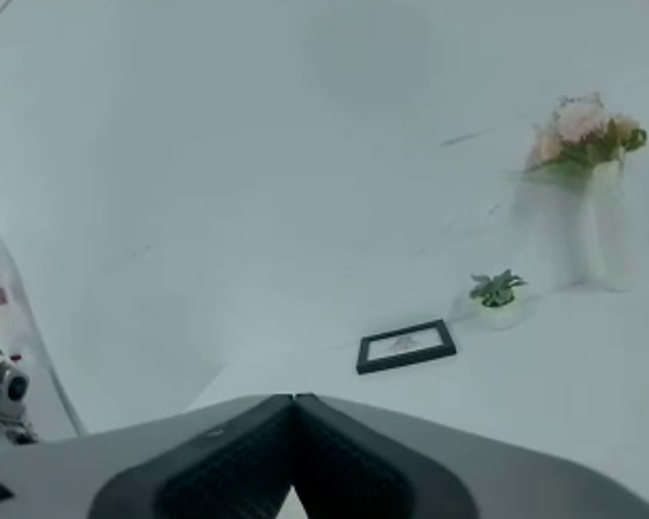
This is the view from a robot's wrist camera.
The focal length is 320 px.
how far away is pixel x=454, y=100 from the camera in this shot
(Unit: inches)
20.0 inches
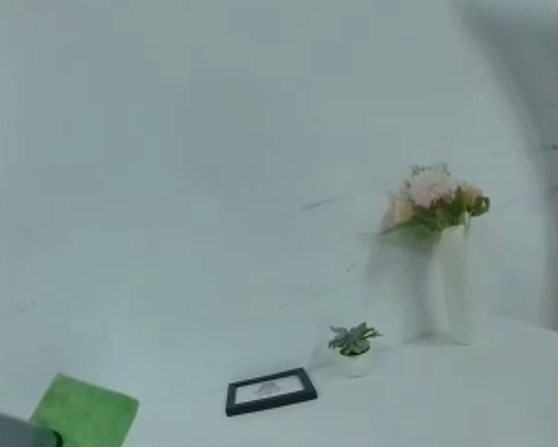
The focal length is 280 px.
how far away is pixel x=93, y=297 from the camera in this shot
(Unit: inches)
19.9 inches
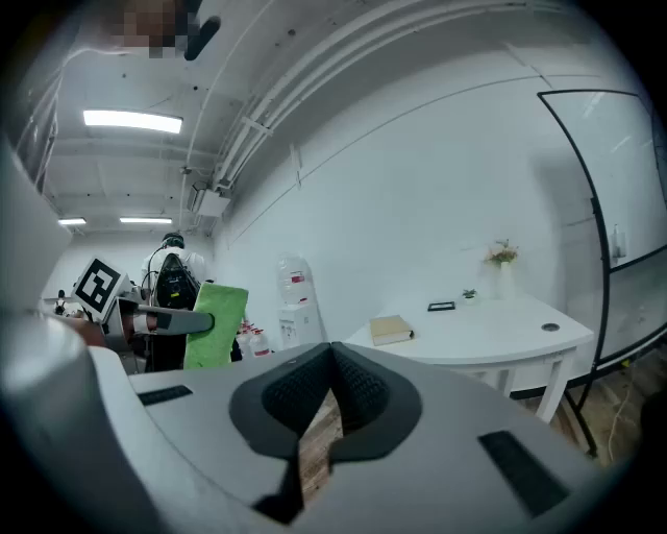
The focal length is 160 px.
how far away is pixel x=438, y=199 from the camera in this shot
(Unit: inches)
33.6 inches
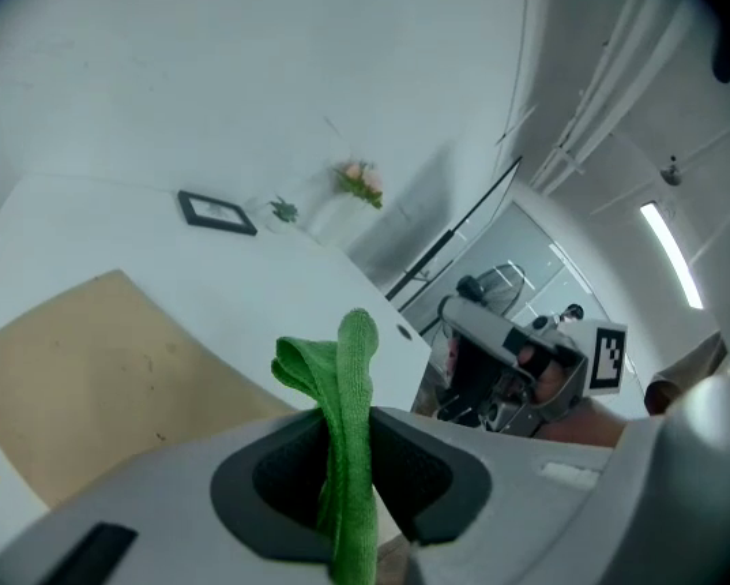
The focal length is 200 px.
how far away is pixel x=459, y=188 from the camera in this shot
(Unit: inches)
61.3 inches
